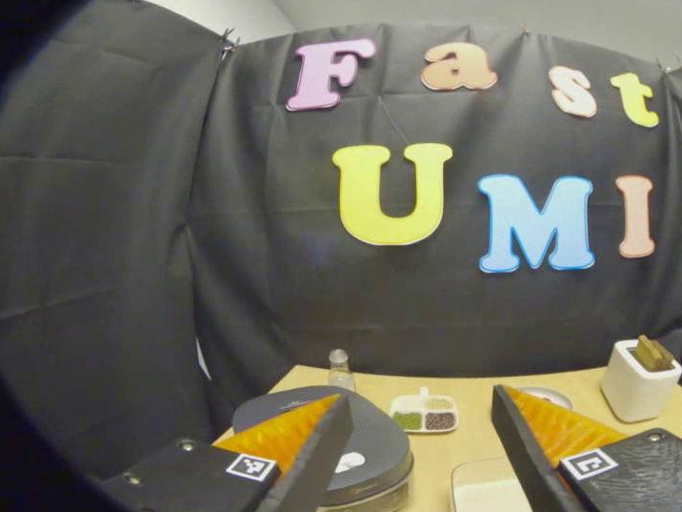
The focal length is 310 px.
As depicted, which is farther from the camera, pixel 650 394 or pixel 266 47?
pixel 266 47

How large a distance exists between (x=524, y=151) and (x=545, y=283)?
0.477 meters

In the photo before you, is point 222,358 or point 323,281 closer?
point 323,281

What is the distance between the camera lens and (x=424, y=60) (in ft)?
2.616

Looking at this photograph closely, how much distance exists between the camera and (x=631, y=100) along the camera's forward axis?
59.0 centimetres

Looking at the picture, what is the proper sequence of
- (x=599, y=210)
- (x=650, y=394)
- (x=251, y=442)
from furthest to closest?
(x=599, y=210), (x=650, y=394), (x=251, y=442)

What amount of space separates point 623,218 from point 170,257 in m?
1.532

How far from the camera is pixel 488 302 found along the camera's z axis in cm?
81.5

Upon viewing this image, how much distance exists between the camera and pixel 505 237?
0.785 metres

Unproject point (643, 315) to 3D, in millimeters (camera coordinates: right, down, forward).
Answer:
(1060, 267, 667)

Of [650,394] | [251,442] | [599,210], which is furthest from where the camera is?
[599,210]

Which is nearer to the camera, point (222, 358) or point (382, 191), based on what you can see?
point (382, 191)

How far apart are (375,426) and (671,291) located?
118.5 centimetres

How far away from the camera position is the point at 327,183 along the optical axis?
911 millimetres

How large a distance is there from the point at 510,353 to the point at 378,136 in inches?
34.63

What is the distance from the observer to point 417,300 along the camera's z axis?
864 mm

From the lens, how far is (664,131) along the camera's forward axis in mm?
560

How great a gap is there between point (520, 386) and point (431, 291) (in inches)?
16.54

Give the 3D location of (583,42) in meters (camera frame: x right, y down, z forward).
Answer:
(0.862, -0.990, 0.610)

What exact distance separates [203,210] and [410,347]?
2.887 feet

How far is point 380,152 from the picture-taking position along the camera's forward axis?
85.7cm

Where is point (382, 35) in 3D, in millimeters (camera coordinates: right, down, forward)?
(79, -897, 823)

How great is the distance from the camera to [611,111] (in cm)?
63.2
